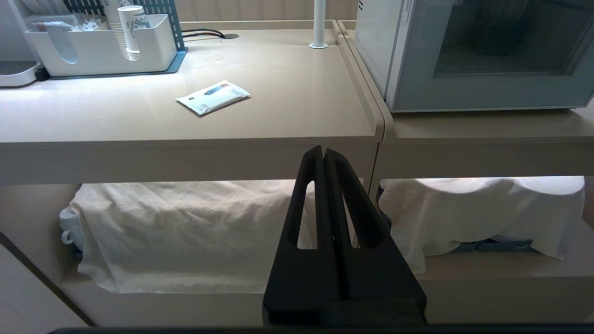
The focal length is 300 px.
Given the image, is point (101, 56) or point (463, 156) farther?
point (101, 56)

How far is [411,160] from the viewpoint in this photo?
563 mm

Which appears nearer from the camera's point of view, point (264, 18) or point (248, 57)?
point (248, 57)

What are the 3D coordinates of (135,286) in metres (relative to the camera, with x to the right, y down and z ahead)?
(-0.456, 0.330, 0.854)

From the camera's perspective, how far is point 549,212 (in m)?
0.792

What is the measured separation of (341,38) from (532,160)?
57.6 cm

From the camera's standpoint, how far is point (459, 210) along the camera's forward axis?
0.810 m

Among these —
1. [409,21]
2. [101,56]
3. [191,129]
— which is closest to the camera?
[409,21]

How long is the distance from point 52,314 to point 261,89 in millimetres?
944

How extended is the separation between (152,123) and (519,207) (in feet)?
3.013

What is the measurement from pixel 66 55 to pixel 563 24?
1042 millimetres

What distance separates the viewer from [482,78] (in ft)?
1.748

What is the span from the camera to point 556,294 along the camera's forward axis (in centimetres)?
92.5

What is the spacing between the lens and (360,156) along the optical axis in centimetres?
56.2

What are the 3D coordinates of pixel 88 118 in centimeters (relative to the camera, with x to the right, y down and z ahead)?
(-40.0, -9.9, 58.2)

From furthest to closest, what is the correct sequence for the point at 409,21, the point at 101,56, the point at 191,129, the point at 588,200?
the point at 588,200
the point at 101,56
the point at 191,129
the point at 409,21

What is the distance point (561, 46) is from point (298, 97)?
1.631ft

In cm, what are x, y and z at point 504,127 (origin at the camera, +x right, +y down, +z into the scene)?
(38.2, -7.8, 55.0)

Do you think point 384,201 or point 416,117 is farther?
point 384,201

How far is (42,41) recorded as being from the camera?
68.2cm

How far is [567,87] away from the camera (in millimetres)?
549

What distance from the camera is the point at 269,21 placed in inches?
41.22

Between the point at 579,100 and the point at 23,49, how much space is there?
1.215 meters
